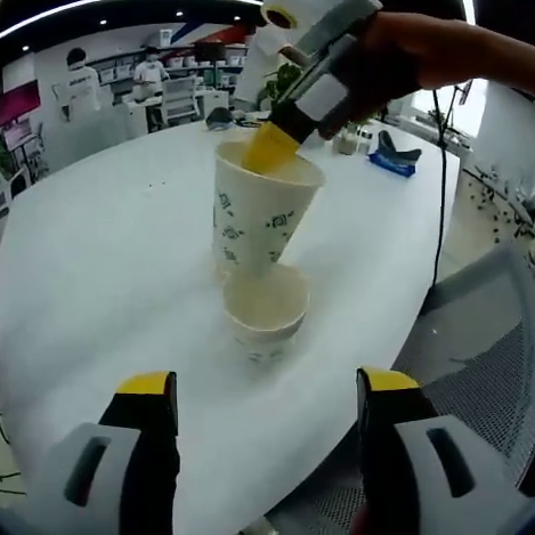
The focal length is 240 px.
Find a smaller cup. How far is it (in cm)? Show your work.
Pixel: (265, 307)
Edges: (228, 319), (307, 306)
Size in the image = √((307 − 228)² + (319 − 306)²) = 80 px
True size ≈ 6.3 cm
Depth = focal length × true size / size in the image = 240 × 6.3 / 80 = 18.9 cm
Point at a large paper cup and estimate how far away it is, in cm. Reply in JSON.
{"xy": [260, 210], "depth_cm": 13.9}
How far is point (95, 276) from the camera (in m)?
0.324
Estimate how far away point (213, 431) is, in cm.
19.4
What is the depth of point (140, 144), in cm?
81.2
